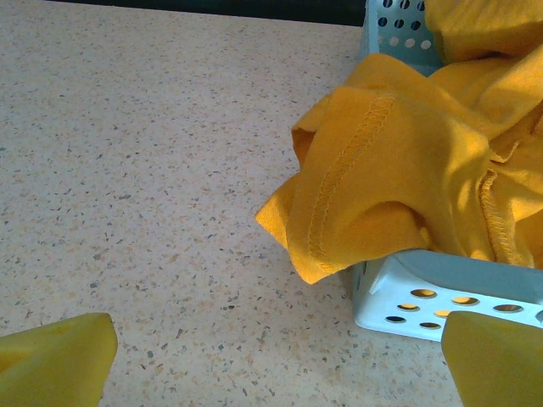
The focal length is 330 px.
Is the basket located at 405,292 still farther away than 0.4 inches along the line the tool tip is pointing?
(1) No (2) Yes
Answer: (2) Yes
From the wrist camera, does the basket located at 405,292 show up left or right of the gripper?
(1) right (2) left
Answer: (1) right
